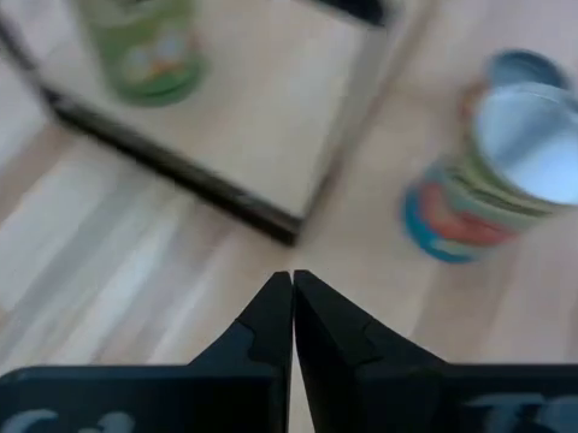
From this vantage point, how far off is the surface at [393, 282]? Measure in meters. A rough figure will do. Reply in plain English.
The surface at [393, 282] lies at roughly 0.26 m from the camera.
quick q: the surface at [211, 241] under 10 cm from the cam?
no
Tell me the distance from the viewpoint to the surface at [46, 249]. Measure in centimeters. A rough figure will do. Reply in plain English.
Seen from the camera, the surface at [46, 249] lies at a depth of 24 cm.
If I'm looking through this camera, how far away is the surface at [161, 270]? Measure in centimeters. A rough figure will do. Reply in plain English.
Seen from the camera, the surface at [161, 270] lies at a depth of 24 cm.
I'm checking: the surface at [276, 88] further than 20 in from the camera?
no
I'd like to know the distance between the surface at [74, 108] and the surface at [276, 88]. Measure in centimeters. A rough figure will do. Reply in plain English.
The estimated distance from the surface at [276, 88] to the surface at [74, 108] is 13 cm.
